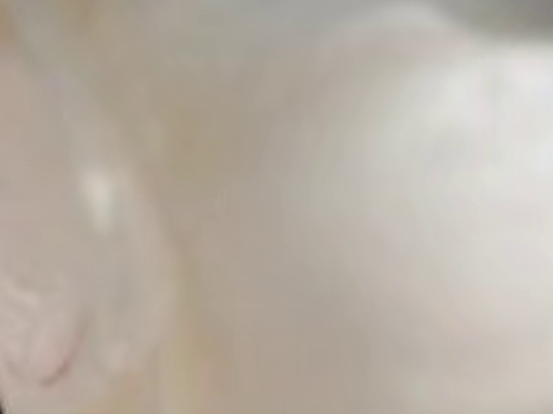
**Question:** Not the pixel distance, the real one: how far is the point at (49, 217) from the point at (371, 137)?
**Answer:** 3.7 centimeters.

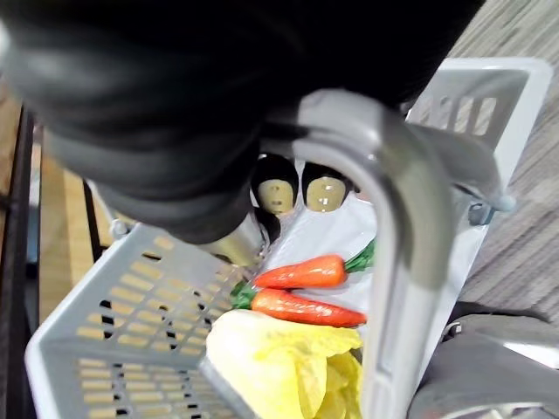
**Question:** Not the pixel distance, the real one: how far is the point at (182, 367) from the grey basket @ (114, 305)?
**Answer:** 11.8 centimeters.

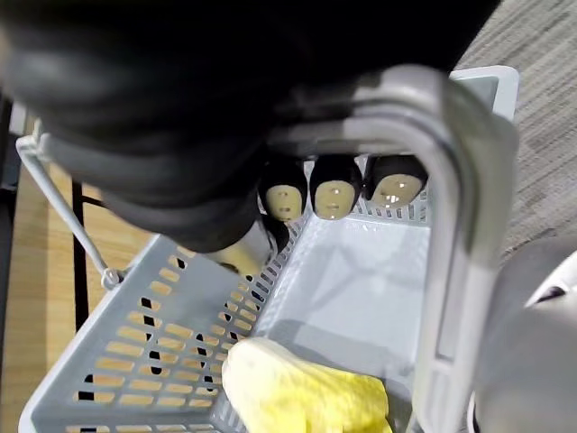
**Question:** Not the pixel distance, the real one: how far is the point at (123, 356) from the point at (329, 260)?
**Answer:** 22.9 centimeters.

